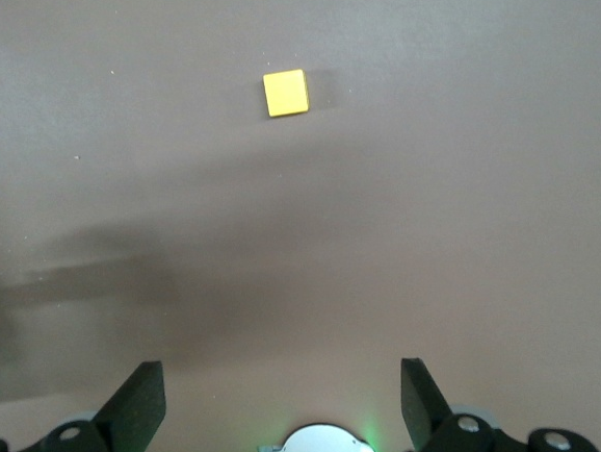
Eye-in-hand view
- Need depth of point [409, 224] from the camera.
- ~588 mm
- Is point [310, 244] in front of point [237, 451], as seen from the camera?
- Yep
- What's the depth to point [47, 314]?
- ~679 mm
- Estimate depth: point [89, 307].
- ~669 mm
- Tell me the distance between point [310, 244] and point [71, 308].
- ~414 mm
